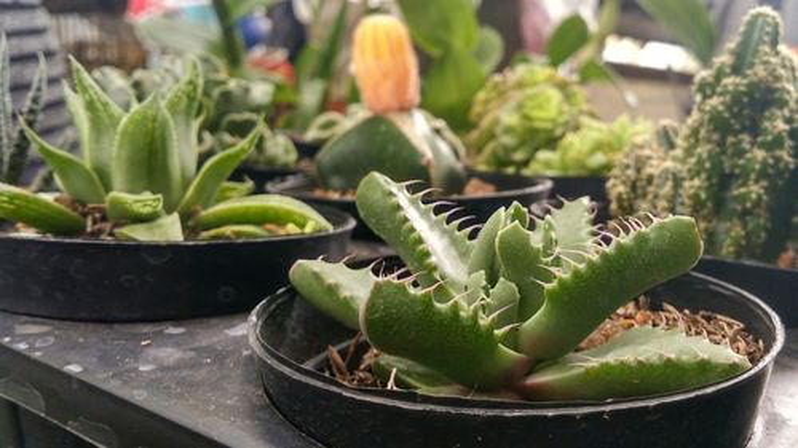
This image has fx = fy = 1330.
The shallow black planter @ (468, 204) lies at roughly forty-two centimetres from the camera.
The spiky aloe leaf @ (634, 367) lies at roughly twenty-five centimetres from the camera.
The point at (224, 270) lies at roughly thirty-five centimetres from the camera.
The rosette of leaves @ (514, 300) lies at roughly twenty-seven centimetres from the camera.
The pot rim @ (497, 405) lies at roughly twenty-five centimetres from the camera.
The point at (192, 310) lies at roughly thirty-five centimetres from the camera.
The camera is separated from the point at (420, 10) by fifty-nine centimetres.
